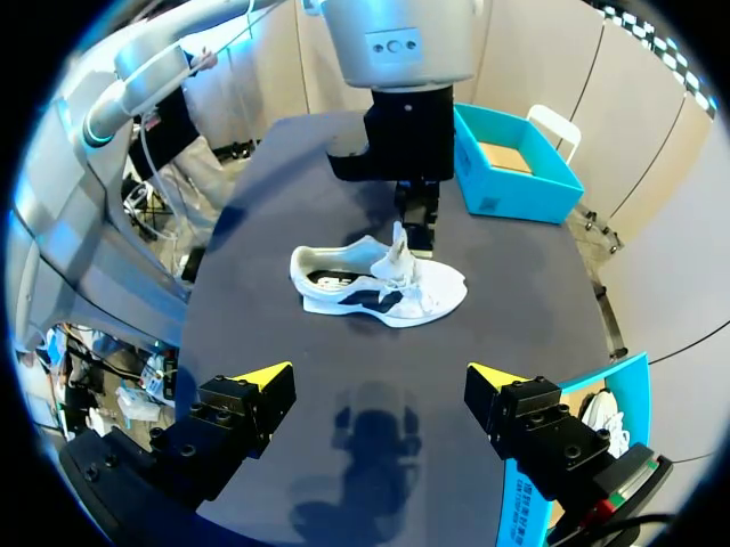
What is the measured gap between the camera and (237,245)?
481mm

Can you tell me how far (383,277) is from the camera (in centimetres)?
32.2

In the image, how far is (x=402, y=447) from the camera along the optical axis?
313mm

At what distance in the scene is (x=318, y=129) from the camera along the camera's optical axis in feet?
2.35

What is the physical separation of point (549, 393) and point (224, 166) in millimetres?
2718

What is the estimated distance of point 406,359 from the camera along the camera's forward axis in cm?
38.1

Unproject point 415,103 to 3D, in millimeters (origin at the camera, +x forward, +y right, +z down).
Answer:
(127, 23, -119)

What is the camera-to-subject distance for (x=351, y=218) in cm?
51.4

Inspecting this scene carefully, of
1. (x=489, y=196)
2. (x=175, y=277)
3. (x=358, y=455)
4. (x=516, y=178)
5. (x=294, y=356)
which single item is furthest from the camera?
(x=175, y=277)

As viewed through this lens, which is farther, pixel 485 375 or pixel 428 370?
pixel 428 370

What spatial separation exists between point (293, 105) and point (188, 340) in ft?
6.86

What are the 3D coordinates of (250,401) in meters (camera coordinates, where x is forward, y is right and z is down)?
(0.069, -0.047, 0.044)

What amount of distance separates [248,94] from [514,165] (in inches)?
86.01

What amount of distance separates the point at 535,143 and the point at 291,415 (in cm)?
96.4

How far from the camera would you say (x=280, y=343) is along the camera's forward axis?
387 mm

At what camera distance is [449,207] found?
1.755 feet

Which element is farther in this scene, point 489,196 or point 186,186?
point 186,186

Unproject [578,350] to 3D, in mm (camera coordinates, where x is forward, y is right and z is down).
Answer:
(376, 431, 153)

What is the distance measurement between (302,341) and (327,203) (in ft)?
1.05

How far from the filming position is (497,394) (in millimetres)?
81

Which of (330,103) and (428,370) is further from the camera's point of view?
(330,103)

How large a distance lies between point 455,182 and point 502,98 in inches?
59.48

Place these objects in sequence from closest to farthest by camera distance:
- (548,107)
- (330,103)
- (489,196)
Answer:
(489,196), (548,107), (330,103)
